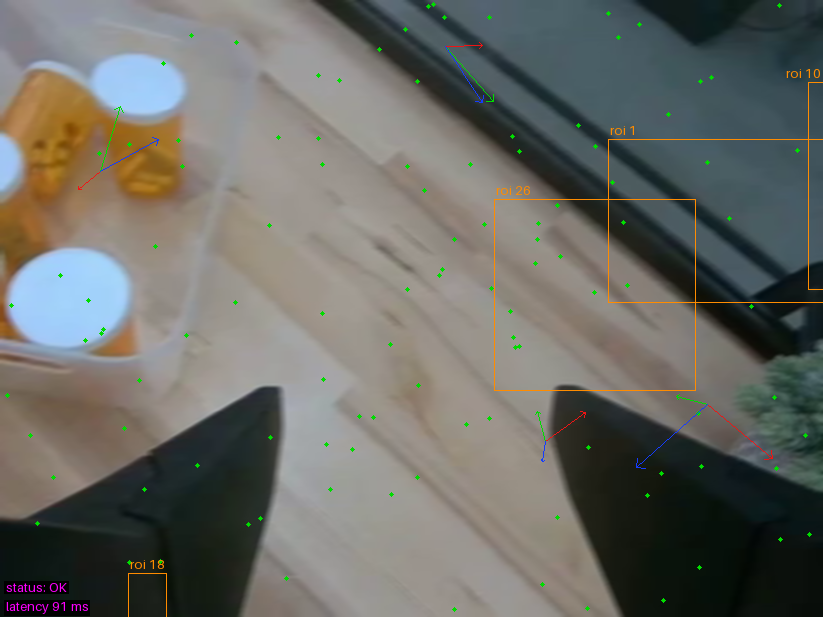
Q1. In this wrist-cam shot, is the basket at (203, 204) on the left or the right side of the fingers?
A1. left

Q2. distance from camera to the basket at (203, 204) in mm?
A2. 340

